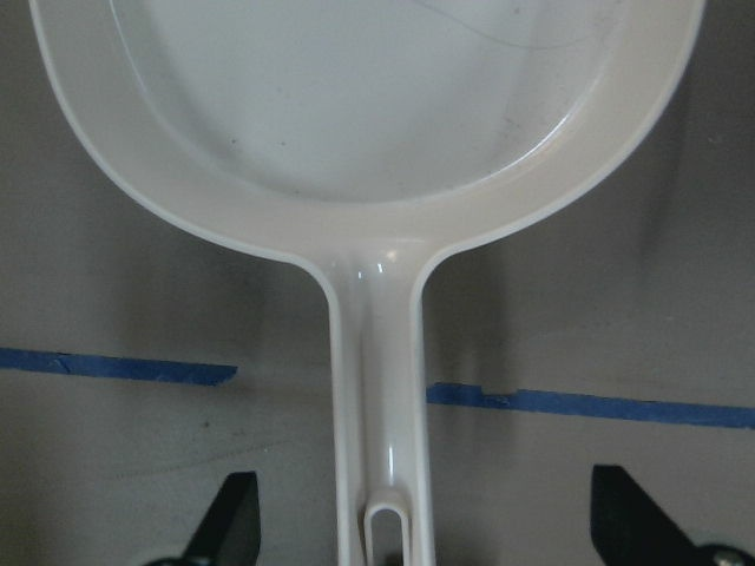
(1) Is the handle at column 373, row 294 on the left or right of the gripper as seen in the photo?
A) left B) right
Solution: A) left
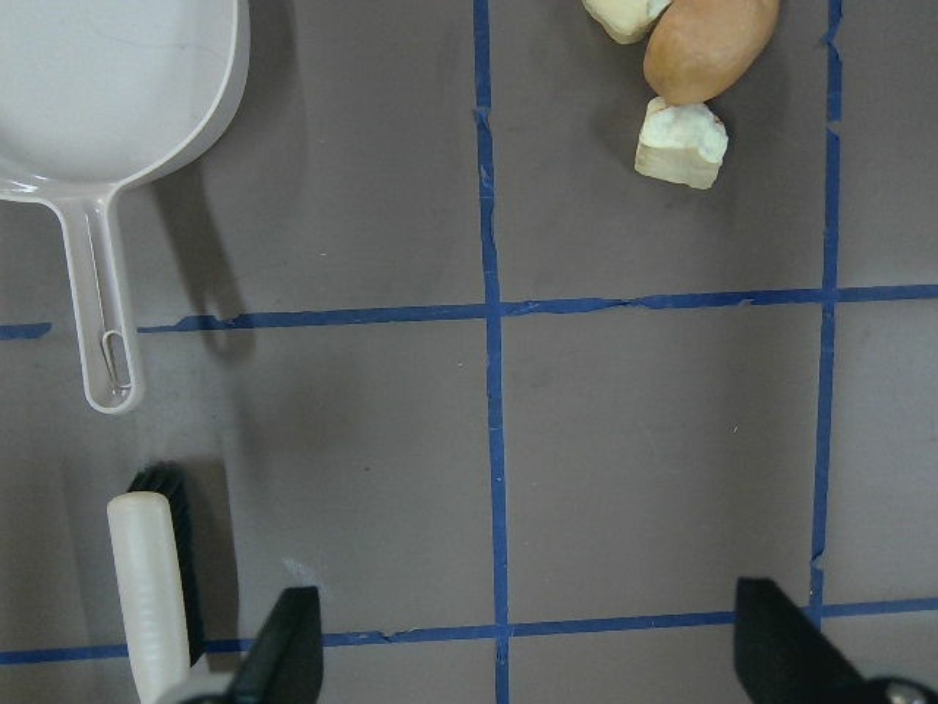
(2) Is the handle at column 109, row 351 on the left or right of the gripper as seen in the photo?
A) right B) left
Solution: B) left
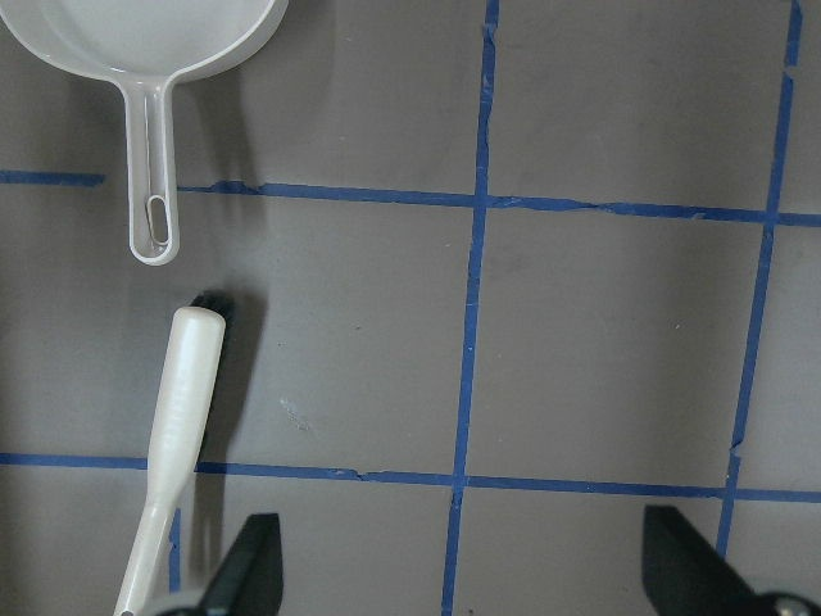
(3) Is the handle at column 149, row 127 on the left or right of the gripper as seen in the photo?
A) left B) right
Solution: A) left
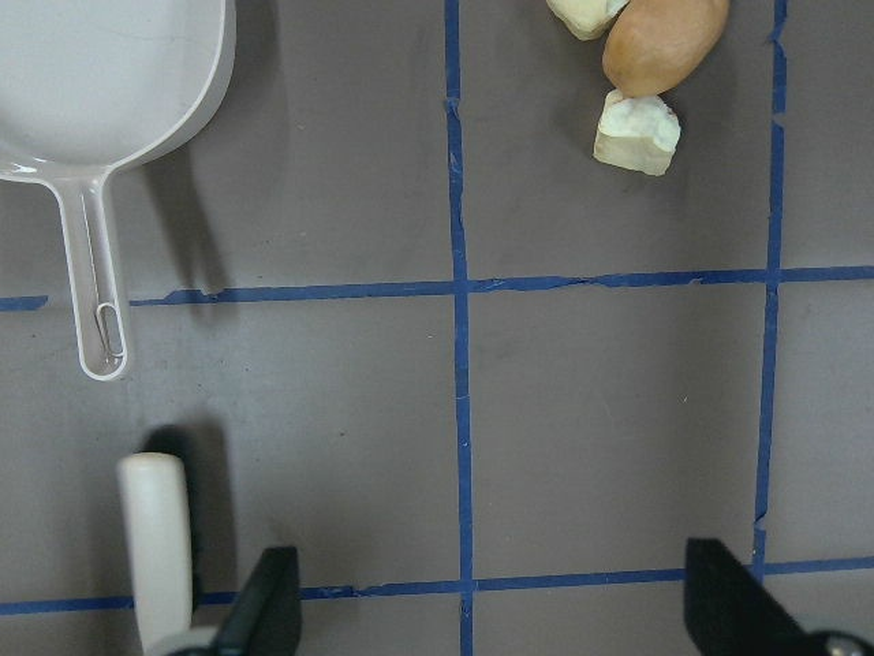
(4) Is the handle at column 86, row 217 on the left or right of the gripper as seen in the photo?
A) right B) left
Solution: B) left
